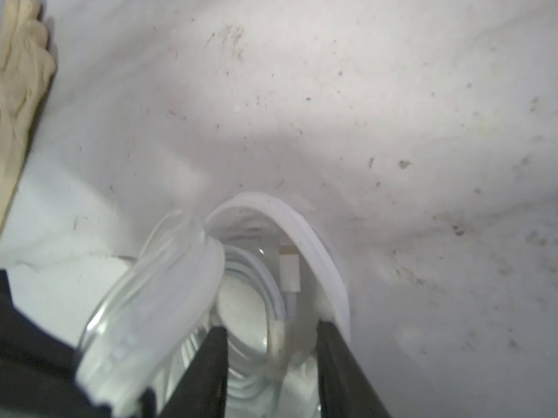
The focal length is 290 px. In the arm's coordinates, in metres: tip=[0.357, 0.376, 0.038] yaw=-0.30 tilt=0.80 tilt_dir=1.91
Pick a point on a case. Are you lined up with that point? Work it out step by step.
Case: pixel (326, 255)
Spot straight below the gripper: (295, 324)
Error right in the picture ~ 0.013 m
Error up in the picture ~ 0.025 m
Picture right, in the arm's axes = (cos(yaw), sin(yaw)) = (cos(-0.30), sin(-0.30)) = (0.955, -0.296)
Picture up, in the arm's axes = (-sin(yaw), cos(yaw)) = (0.296, 0.955)
Move = error right * picture right + error up * picture up = 0.013 * (0.955, -0.296) + 0.025 * (0.296, 0.955) = (0.020, 0.020) m
New position = tip + move = (0.357, 0.376) + (0.020, 0.020) = (0.377, 0.396) m
Length of the move = sqrt(0.020**2 + 0.020**2) = 0.028 m
Lined up (within 0.02 m)? 0.028 >= 0.02, so no
